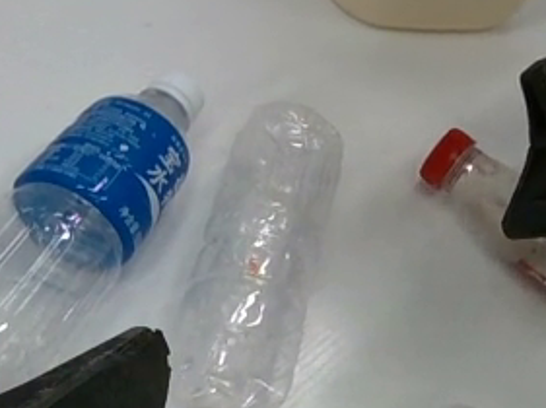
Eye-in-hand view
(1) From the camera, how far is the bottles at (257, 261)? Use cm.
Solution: 39.6
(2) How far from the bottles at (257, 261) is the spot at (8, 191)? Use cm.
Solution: 13.9
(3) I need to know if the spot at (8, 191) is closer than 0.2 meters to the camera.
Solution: no
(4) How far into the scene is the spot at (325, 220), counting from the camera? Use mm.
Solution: 442
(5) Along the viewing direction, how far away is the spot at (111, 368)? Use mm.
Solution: 125
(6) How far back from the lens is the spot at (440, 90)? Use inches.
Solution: 22.3
